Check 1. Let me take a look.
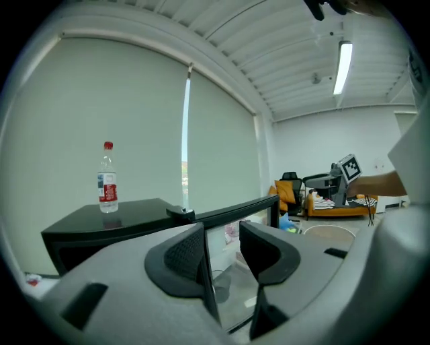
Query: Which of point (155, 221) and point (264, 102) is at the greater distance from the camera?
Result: point (264, 102)
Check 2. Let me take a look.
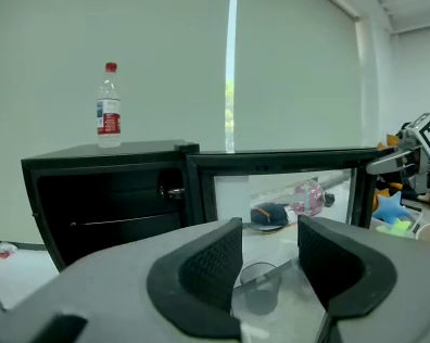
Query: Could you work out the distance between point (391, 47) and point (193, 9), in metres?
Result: 2.98 meters
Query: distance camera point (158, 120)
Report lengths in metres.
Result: 0.87 meters
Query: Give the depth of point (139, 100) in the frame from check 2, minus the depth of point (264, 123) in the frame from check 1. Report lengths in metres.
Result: -1.37 meters
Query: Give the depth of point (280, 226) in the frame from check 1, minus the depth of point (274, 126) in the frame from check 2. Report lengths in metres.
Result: 0.32 meters
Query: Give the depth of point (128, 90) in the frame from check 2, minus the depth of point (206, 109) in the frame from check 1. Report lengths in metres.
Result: -0.35 meters
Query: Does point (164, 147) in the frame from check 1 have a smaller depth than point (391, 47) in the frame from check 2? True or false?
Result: true
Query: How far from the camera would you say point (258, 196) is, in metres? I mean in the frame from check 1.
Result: 2.03 meters
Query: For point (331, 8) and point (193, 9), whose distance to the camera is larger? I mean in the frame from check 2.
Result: point (331, 8)
